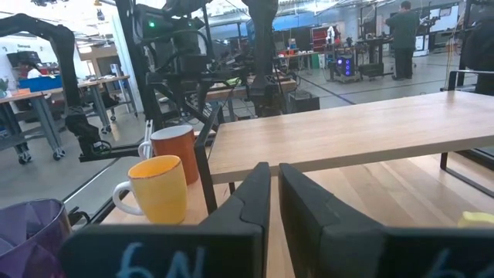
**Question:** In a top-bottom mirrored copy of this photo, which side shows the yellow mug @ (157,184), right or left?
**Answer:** left

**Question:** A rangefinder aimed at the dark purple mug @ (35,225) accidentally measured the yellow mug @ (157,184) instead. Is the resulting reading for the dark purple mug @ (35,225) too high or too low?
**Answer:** too high

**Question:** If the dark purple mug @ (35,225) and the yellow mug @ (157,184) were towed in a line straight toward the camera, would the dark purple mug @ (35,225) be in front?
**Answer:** yes

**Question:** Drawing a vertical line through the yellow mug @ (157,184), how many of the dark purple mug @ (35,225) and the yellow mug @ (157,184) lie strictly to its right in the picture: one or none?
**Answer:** none

